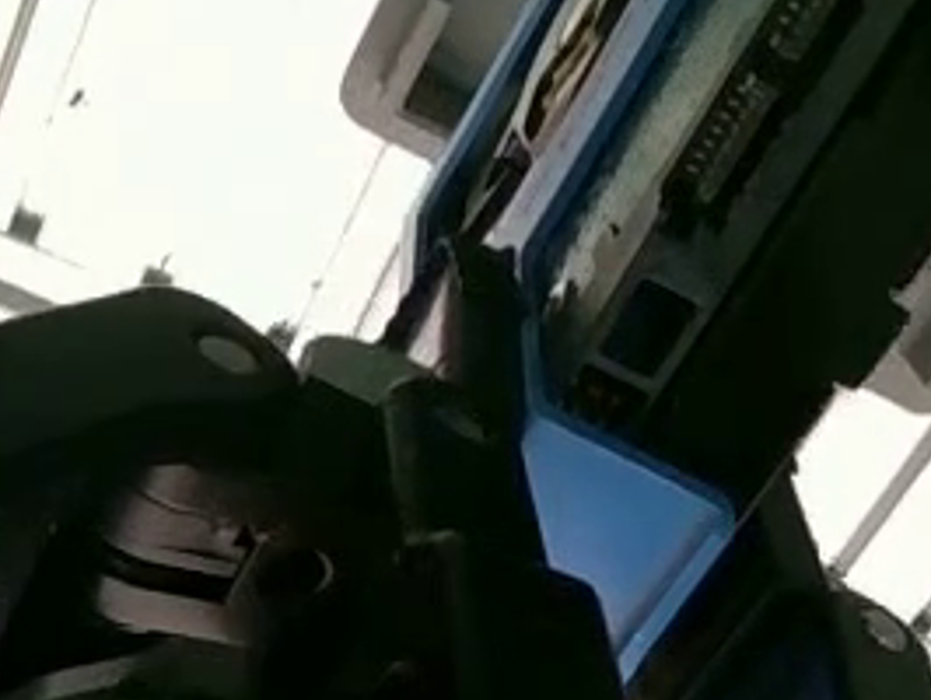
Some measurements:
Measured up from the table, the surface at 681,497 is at 29 cm.
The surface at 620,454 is 28 cm above the table.
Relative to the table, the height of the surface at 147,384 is 30 cm.
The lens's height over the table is 39 cm.
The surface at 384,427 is 29 cm above the table.
